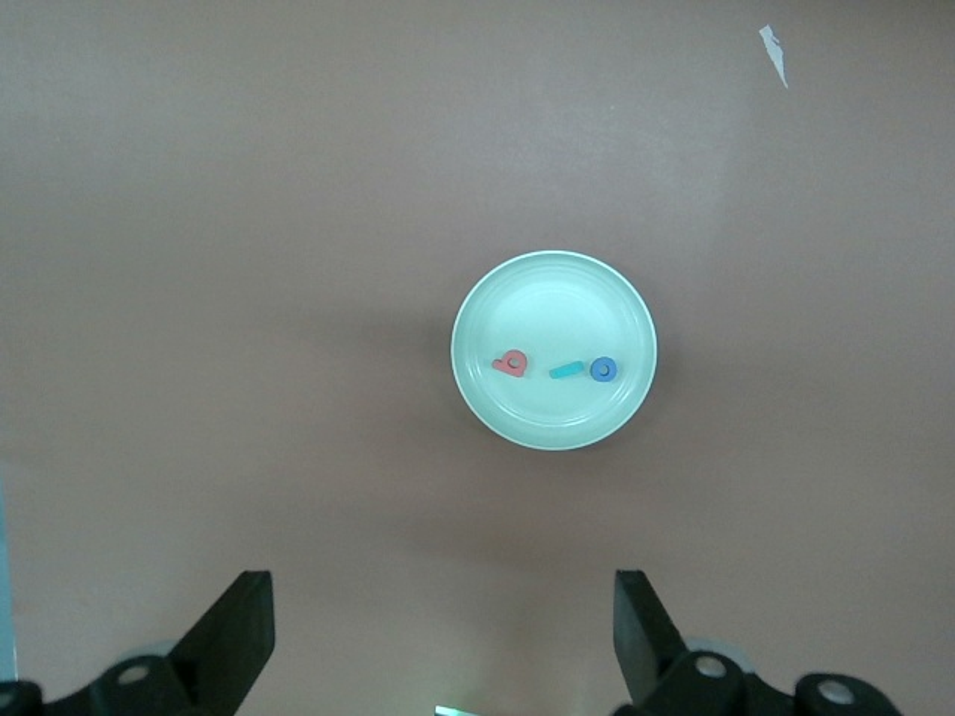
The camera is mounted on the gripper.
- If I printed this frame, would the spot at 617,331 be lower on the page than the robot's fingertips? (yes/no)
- No.
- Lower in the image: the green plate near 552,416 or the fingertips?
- In the image, the fingertips appear lower than the green plate near 552,416.
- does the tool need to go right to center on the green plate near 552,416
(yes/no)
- Yes.
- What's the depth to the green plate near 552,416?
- Maybe 23.3 inches.
